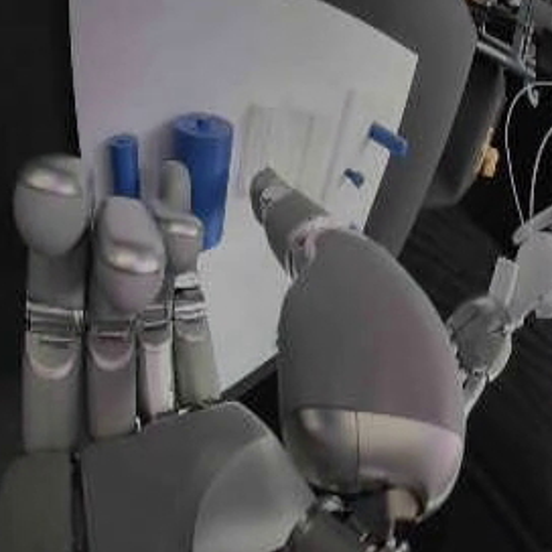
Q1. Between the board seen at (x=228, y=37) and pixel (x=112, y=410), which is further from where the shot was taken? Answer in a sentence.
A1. The board seen at (x=228, y=37) is further.

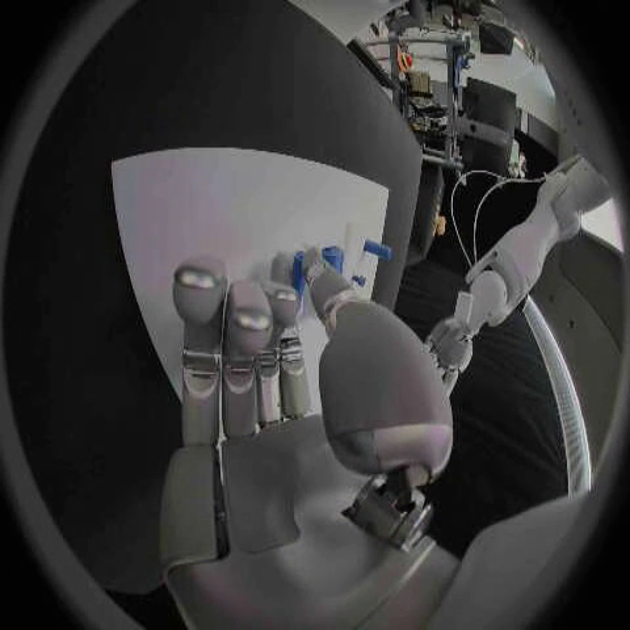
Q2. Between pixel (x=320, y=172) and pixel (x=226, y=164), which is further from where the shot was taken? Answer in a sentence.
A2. Pixel (x=320, y=172) is further.

